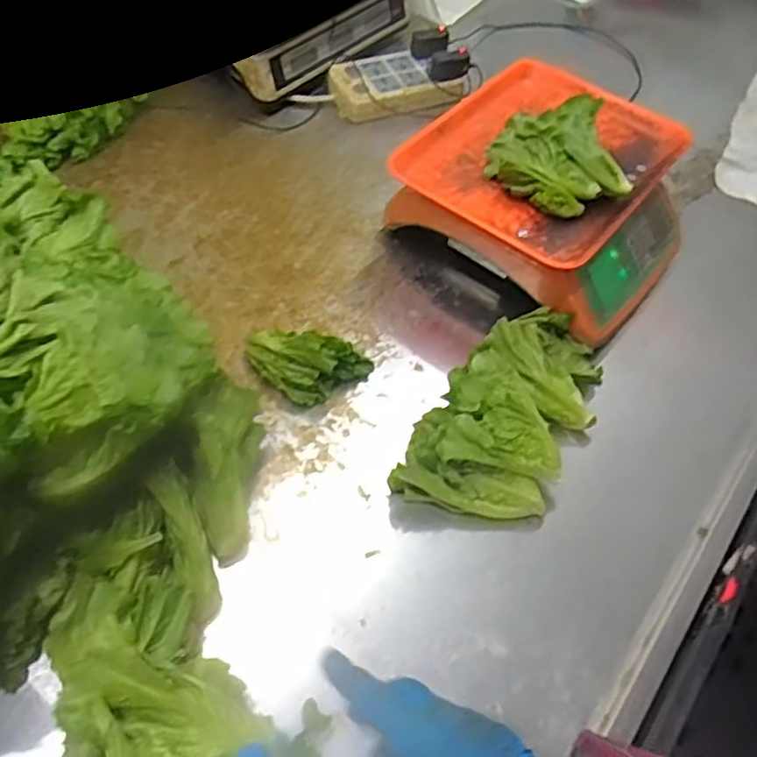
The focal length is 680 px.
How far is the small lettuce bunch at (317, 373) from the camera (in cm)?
66.6
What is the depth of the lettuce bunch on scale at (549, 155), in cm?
68.7
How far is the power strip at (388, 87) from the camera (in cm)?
95.9
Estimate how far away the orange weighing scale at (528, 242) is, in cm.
77.3
